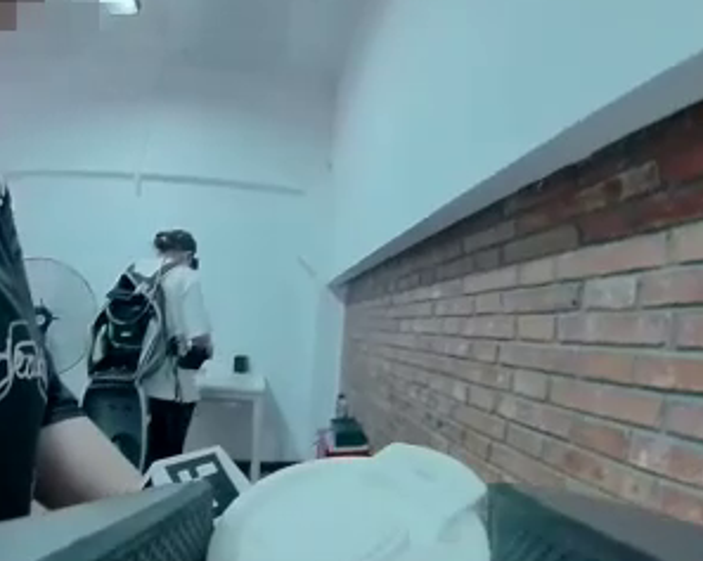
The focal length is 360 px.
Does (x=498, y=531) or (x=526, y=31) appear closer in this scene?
(x=498, y=531)

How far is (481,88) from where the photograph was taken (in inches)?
27.07

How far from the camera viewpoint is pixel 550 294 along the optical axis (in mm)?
645

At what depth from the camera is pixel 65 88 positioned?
2.241 metres

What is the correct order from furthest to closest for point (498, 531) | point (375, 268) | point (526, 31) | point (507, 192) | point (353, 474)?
point (375, 268)
point (507, 192)
point (526, 31)
point (353, 474)
point (498, 531)

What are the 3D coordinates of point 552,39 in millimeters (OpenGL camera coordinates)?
(323, 396, -475)

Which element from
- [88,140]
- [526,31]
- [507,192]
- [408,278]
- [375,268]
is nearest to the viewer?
[526,31]

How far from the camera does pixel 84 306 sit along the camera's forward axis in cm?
206.2

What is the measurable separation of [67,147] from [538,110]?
3.062 meters

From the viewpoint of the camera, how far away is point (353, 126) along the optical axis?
1958mm

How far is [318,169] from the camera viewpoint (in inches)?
103.74

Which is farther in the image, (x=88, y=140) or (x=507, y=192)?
(x=88, y=140)

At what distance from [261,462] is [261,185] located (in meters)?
1.956

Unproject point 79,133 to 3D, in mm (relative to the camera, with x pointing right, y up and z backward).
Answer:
(-2064, 1143, -2245)

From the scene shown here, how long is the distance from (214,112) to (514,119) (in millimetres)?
2557

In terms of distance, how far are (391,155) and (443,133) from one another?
42.3 centimetres

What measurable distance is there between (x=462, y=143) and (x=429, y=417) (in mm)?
813

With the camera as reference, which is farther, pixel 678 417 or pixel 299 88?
pixel 299 88

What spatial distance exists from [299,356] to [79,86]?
2770 millimetres

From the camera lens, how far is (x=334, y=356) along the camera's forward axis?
236.7 centimetres

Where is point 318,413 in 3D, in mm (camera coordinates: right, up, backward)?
(-226, -897, -2303)

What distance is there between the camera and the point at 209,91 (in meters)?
2.523

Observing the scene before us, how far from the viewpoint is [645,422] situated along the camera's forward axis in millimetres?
405
